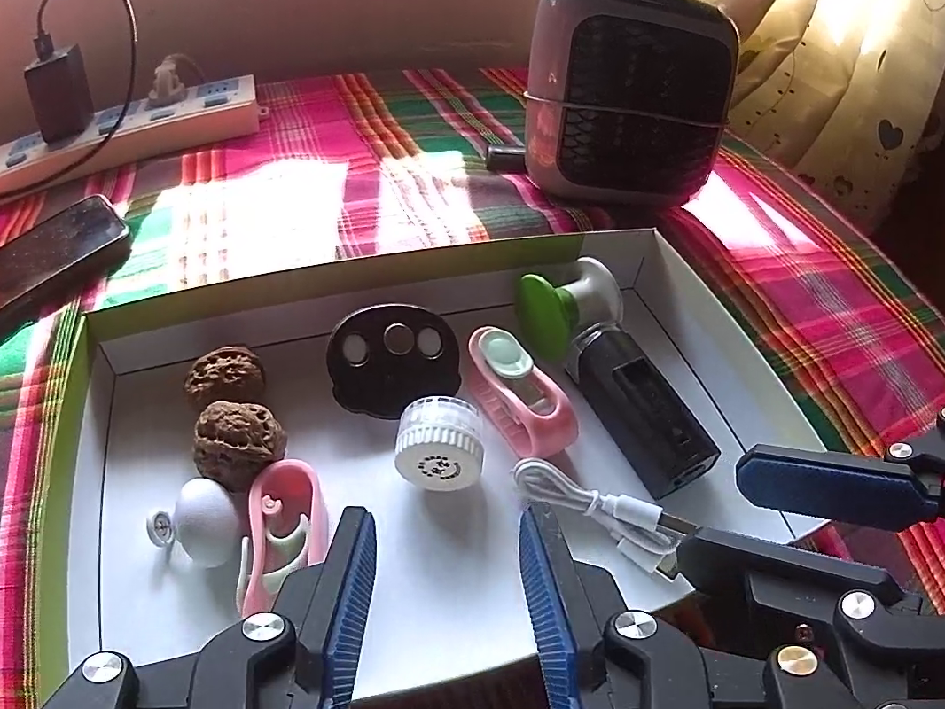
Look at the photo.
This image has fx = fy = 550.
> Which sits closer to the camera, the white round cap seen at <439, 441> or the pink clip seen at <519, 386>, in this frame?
The white round cap.
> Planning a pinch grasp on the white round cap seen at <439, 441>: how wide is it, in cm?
Roughly 2.6 cm.
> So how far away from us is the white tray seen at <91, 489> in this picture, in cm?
Roughly 15.2 cm.
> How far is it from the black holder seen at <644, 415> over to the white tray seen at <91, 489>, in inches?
Roughly 7.4 in.
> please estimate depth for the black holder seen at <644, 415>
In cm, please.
Roughly 17.5 cm.
